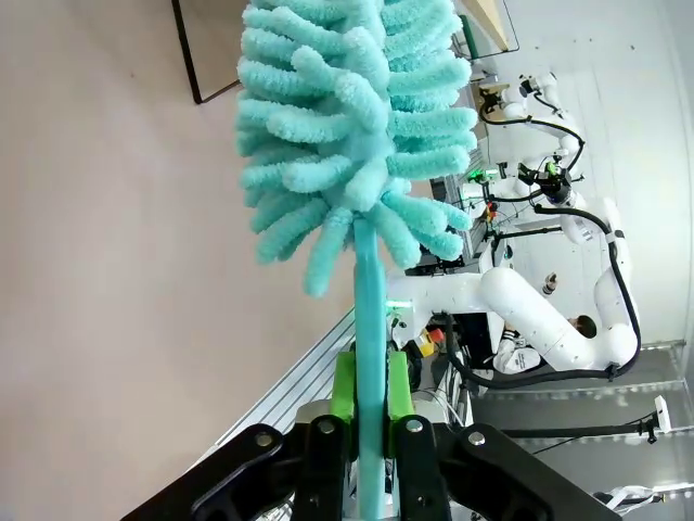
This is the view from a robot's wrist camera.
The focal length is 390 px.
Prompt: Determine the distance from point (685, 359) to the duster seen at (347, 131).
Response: 465.1 cm

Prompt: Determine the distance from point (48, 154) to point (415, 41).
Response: 35.7 cm

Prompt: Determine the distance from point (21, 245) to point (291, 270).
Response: 39.0 cm

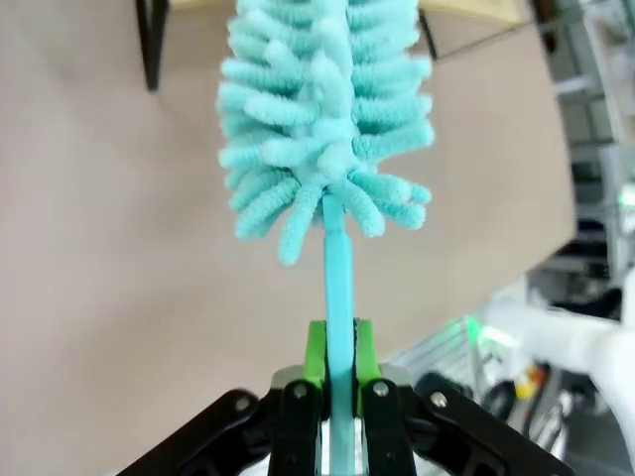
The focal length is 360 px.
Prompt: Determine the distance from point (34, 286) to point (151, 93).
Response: 23.0 cm

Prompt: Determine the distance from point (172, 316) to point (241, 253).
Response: 10.1 cm

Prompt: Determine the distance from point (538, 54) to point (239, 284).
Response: 76.6 cm

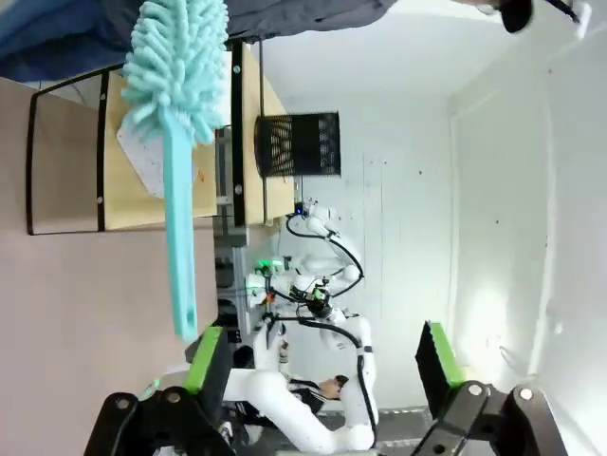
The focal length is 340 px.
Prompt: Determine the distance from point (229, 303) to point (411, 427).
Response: 296.9 cm

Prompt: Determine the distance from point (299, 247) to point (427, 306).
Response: 169.0 cm

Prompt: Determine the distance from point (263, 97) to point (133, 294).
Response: 52.2 cm

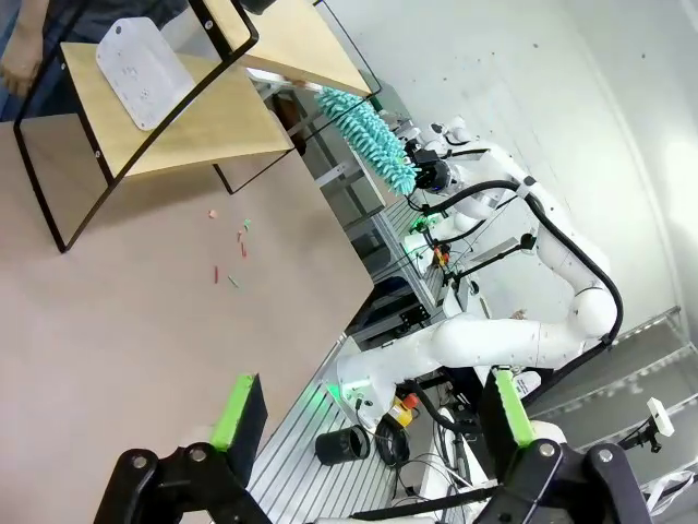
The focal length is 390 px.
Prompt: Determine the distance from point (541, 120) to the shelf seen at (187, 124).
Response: 354.7 cm

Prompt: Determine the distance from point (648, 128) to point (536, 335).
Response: 290.0 cm

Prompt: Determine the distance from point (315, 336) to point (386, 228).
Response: 133.1 cm

